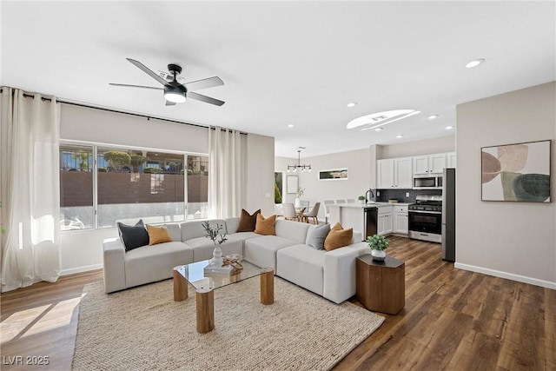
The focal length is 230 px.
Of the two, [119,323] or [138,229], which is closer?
[119,323]

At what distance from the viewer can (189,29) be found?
1.97m

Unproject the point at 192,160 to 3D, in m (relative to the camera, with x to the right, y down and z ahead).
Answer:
(-1.91, -0.56, 5.09)

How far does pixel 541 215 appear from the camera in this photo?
3.05 metres

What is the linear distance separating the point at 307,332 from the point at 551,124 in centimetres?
407

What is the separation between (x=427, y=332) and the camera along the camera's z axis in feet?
6.94

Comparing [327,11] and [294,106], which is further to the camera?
[294,106]

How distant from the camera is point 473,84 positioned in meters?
3.02

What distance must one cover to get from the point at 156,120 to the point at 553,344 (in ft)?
19.9

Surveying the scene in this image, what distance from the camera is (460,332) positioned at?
2.11 meters

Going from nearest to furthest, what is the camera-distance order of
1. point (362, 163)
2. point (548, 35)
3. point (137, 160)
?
point (548, 35)
point (137, 160)
point (362, 163)

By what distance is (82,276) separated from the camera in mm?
3518

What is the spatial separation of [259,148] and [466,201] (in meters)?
4.38

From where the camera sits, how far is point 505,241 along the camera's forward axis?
3312 millimetres

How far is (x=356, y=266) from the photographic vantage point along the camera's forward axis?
2721 mm

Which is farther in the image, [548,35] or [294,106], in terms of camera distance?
[294,106]

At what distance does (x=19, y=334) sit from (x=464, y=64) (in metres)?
5.29

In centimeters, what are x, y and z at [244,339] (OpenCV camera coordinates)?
(-30, 136, 202)

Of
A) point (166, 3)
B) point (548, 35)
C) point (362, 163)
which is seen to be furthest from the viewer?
point (362, 163)

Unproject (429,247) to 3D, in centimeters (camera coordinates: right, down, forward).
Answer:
(336, 137, 504)

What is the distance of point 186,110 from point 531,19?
14.3 feet

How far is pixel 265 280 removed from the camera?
103 inches

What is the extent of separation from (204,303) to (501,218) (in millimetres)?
4193
